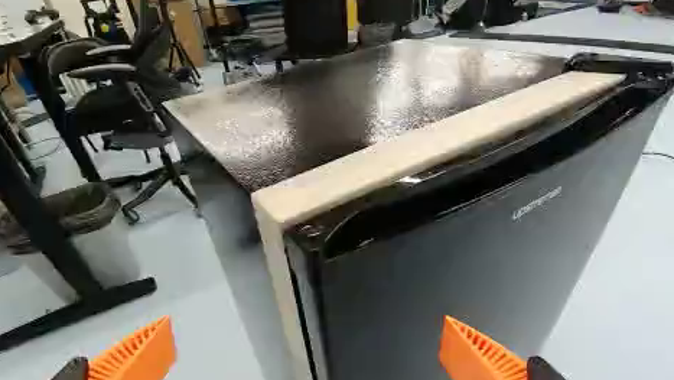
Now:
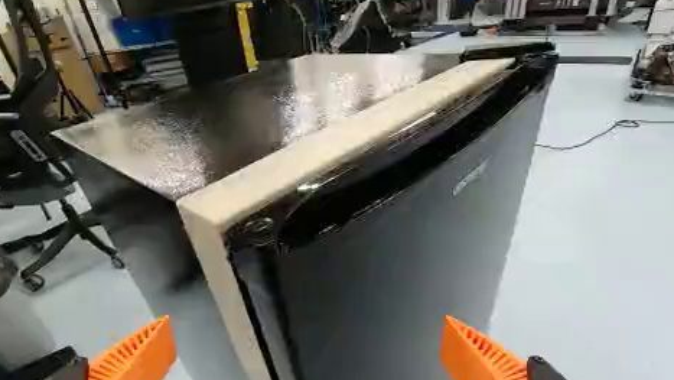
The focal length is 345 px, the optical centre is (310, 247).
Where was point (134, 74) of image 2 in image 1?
[238, 29]
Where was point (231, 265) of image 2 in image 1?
[286, 256]
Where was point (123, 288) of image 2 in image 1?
[200, 236]
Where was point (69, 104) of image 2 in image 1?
[177, 56]
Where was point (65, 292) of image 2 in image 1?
[155, 230]
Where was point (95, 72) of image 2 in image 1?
[204, 26]
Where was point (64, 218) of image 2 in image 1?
[161, 164]
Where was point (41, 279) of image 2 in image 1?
[137, 215]
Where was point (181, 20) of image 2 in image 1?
out of view
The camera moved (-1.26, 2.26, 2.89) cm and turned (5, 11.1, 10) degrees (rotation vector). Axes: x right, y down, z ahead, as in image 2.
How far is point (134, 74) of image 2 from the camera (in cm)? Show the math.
In image 1: (238, 29)
Lens distortion: small
Without the rotation = (238, 29) rotated by (-5, -11.1, -10) degrees = (134, 77)
Shift in y = 77 - 74 = 3 px, too small to triangulate
Depth ≈ 409.6 cm
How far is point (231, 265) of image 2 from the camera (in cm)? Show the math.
In image 1: (286, 256)
Lens distortion: small
Without the rotation = (286, 256) rotated by (-5, -11.1, -10) degrees = (222, 297)
Shift in y = 297 - 265 = 32 px
Pixels from centre = 297 - 247 = 50 px
Depth = (focal length * move down - pixels from centre * move ahead) / shift = (345 * 2.26 - 50 * 2.89) / 32 = (779.7 - 144.5) / 32 = 635.2 / 32 = 19.9 cm
